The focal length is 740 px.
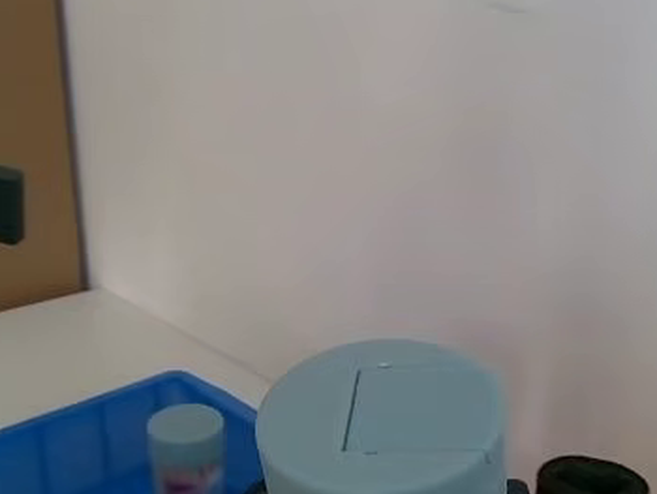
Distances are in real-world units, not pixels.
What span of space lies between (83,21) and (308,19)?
341 millimetres

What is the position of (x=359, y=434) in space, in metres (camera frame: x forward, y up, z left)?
(0.129, -0.033, -0.006)

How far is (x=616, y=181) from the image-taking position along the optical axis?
0.428m

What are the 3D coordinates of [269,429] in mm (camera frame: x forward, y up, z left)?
(133, -33, 11)

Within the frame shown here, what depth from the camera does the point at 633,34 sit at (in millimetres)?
405

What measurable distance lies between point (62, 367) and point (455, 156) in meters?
0.449

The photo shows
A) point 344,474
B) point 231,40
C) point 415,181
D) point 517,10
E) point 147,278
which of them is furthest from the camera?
point 147,278

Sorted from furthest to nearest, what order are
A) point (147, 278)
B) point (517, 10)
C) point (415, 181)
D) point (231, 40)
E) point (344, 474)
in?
point (147, 278) → point (231, 40) → point (415, 181) → point (517, 10) → point (344, 474)

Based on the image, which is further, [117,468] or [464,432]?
[117,468]

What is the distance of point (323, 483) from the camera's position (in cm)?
11.9

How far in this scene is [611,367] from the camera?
0.453 meters

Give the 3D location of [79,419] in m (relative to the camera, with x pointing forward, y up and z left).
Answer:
(0.527, -0.123, 0.175)

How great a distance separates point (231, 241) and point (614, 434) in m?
0.395

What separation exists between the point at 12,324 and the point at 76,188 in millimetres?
177

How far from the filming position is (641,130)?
1.350ft

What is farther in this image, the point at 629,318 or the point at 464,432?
the point at 629,318

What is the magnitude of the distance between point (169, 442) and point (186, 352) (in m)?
0.305

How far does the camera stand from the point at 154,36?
730 mm

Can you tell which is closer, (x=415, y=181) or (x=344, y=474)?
(x=344, y=474)

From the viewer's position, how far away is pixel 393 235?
22.29 inches

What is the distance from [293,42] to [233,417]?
296 millimetres

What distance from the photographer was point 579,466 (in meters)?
0.313

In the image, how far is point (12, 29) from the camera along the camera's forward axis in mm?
799
